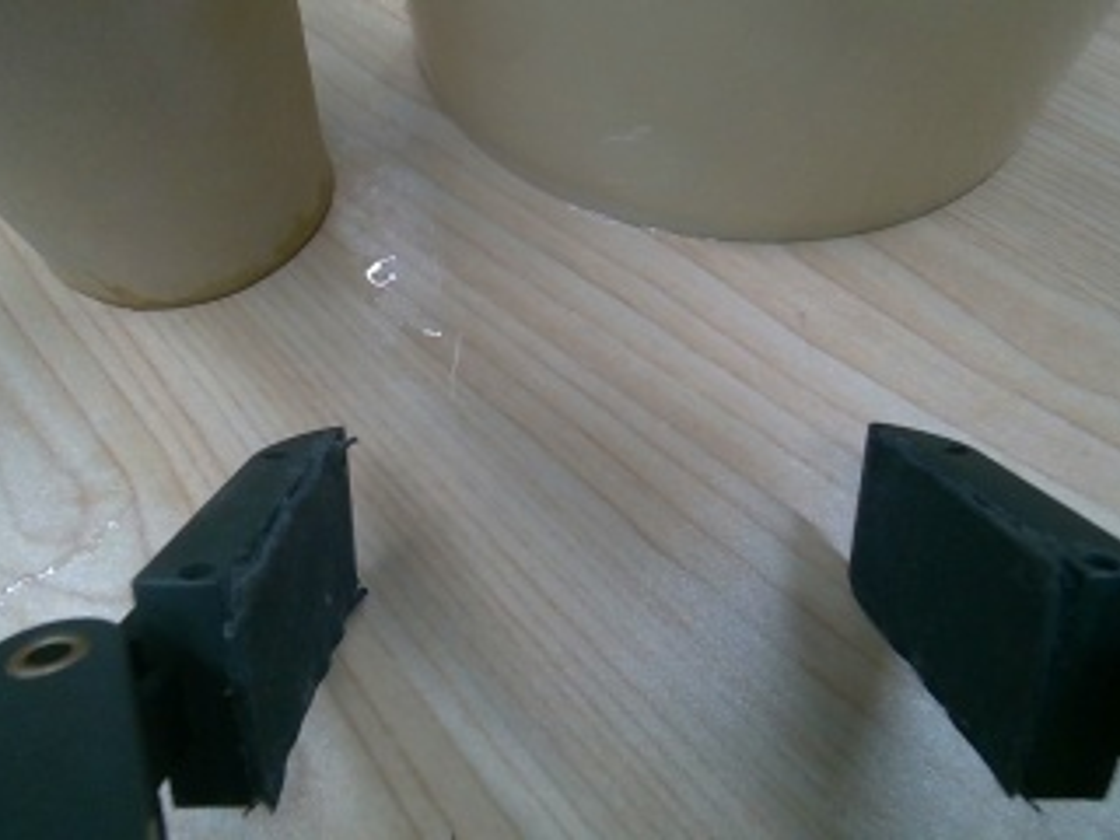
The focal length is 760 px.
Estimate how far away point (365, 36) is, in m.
0.167
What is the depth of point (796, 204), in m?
0.129
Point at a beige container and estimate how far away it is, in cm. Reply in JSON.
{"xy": [726, 117], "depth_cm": 11.6}
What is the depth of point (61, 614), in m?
0.102
